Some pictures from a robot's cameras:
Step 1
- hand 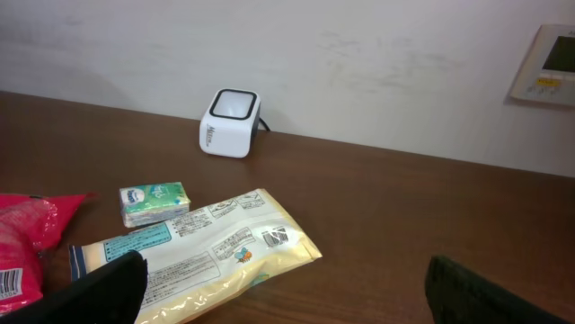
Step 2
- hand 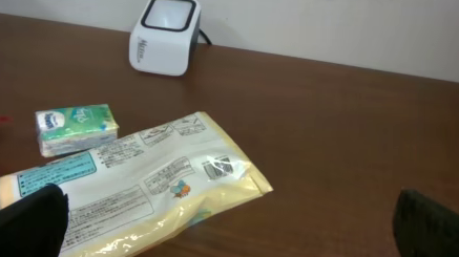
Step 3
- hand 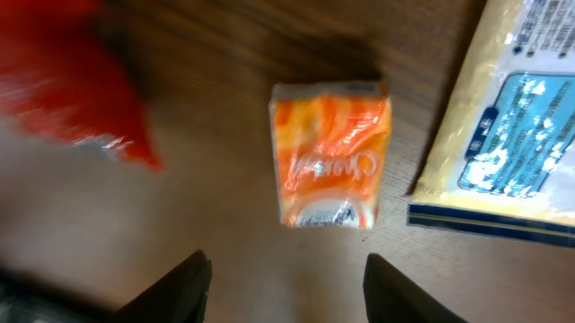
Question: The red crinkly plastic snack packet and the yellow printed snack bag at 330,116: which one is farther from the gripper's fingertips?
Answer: the red crinkly plastic snack packet

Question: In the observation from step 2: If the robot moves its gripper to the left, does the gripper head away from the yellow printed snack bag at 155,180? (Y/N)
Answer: N

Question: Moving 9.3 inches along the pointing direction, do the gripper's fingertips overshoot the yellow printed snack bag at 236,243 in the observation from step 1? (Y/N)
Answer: Y

